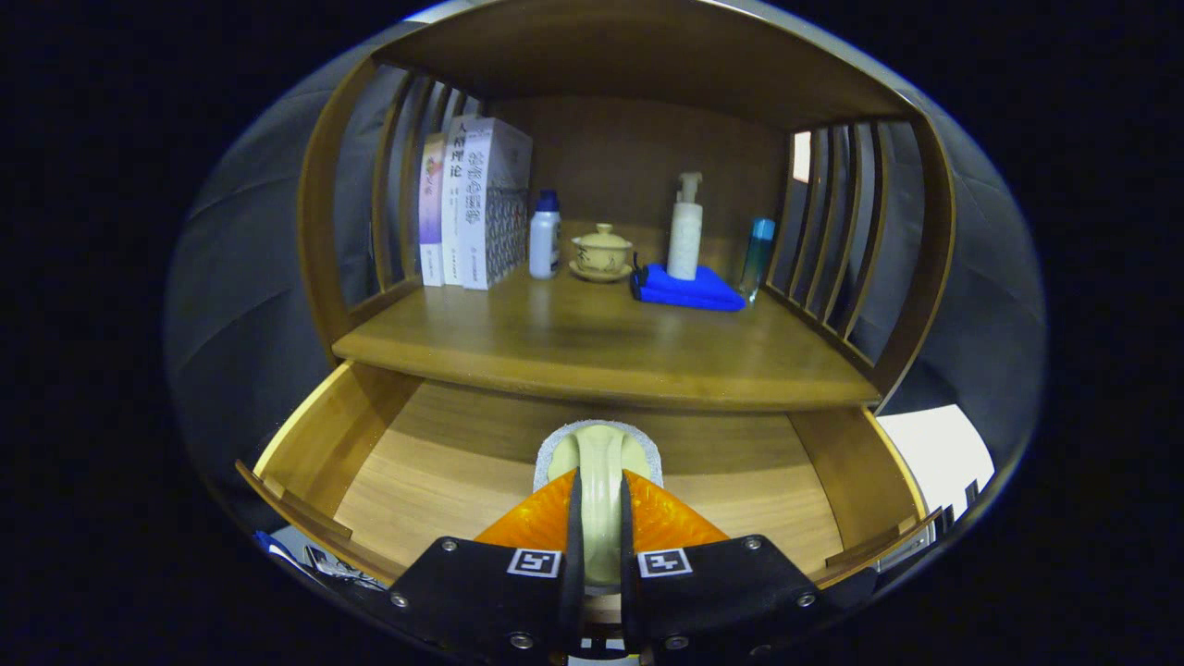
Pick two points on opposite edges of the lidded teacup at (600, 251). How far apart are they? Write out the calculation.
Real size ≈ 7.2 cm
Opposite edges: (574, 251), (629, 253)
Size in the image = √((629 - 574)² + (253 - 251)²) = 55 px
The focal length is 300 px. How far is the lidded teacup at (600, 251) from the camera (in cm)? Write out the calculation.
Distance = focal length · real size / size in the image = 300 · 7.2 / 55 = 39.3 cm
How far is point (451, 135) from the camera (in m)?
0.240
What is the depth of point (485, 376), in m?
0.201
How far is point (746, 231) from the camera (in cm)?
44.9
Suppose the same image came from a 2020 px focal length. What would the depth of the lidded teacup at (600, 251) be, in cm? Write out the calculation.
Distance = focal length · real size / size in the image = 2020 · 7.2 / 55 = 264.4 cm
